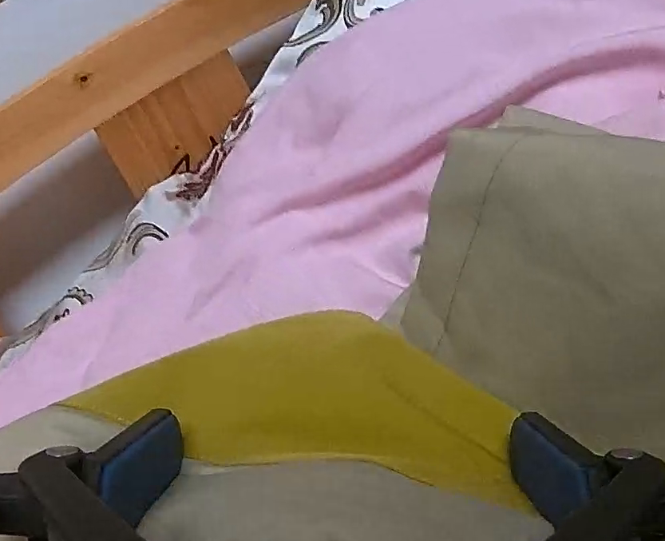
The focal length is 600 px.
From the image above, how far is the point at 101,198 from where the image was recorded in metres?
0.46

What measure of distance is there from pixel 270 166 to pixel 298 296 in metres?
0.10

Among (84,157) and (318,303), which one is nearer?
(318,303)

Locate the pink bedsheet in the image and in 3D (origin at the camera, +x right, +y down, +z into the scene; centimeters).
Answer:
(500,67), at (8.4, -10.2, 28.0)

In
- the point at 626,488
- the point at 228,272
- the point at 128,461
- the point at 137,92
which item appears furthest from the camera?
the point at 137,92

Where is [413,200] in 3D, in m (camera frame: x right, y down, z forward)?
(0.037, -0.033, 0.275)

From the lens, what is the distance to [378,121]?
0.30 m

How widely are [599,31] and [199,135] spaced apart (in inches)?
12.09

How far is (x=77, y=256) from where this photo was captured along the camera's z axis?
0.45m

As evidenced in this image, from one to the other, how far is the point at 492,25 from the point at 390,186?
0.359 ft

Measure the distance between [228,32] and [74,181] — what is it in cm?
17.1

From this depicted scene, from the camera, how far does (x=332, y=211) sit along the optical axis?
0.964 feet

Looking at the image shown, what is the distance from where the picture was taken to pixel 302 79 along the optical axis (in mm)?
351

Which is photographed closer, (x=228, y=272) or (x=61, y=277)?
(x=228, y=272)

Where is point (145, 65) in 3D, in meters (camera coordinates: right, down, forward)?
(-0.143, -0.157, 0.426)

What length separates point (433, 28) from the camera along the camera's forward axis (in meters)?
0.31

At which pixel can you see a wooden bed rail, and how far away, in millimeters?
[21, 131], 400 millimeters

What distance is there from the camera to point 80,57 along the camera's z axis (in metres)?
0.40

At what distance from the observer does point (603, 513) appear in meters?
0.08
